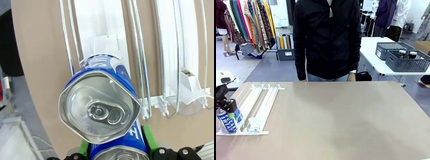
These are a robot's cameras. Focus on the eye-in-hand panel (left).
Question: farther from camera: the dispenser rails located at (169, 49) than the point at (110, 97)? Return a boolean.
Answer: true

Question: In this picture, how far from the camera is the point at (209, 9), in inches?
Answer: That's 7.6 inches.

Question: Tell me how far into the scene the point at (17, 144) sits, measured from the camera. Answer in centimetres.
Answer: Its depth is about 123.8 centimetres.

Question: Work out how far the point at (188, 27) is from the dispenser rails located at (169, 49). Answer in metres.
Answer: Looks like 0.050 metres.

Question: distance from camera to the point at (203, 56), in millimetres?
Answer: Maybe 218 millimetres.

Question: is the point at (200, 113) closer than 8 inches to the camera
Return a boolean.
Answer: false

